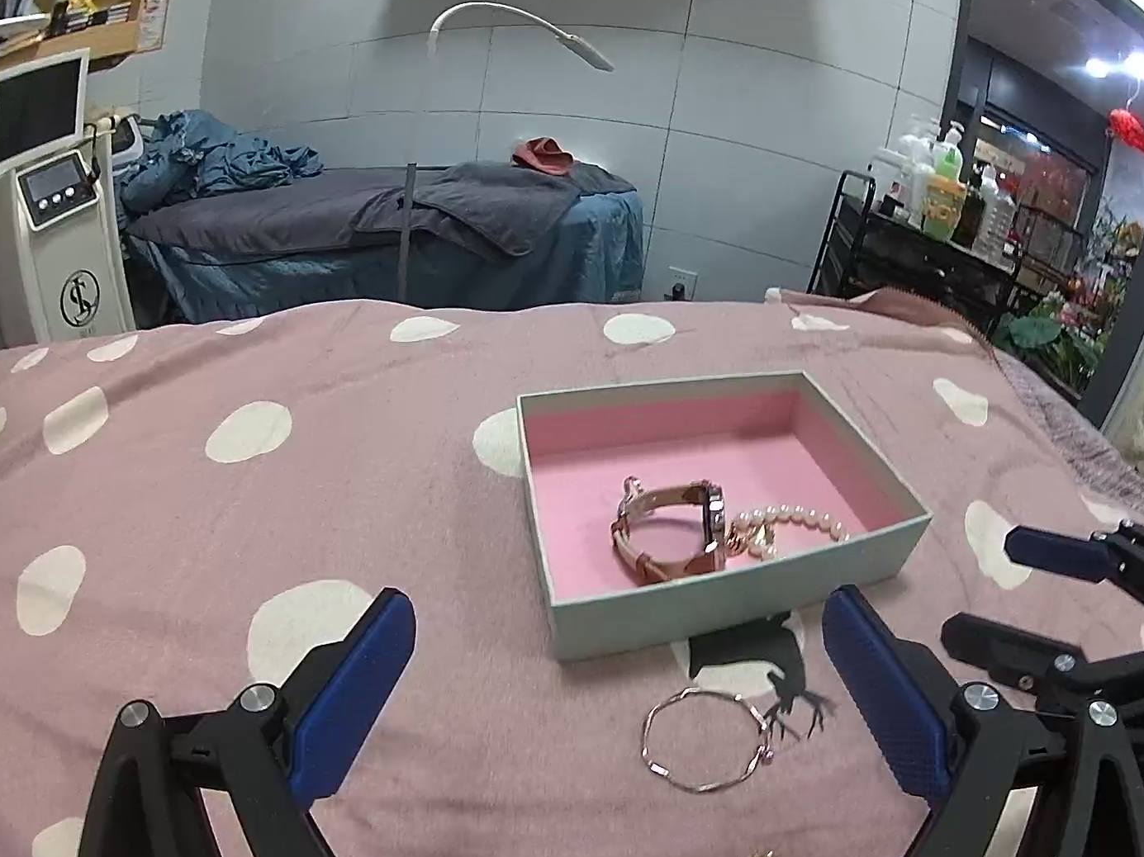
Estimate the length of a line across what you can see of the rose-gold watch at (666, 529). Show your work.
True size ≈ 6.0 cm
Edges: (611, 531), (726, 527)
Size in pixels = √((726 - 611)² + (531 - 527)²) = 115 px
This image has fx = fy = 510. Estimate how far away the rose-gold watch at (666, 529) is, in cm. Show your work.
Depth = focal length · true size / size in pixels = 510 · 6.0 / 115 = 26.6 cm
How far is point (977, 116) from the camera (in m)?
2.816
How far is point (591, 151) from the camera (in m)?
1.306
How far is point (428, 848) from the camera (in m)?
0.128
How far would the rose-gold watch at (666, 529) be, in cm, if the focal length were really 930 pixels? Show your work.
Depth = focal length · true size / size in pixels = 930 · 6.0 / 115 = 48.5 cm
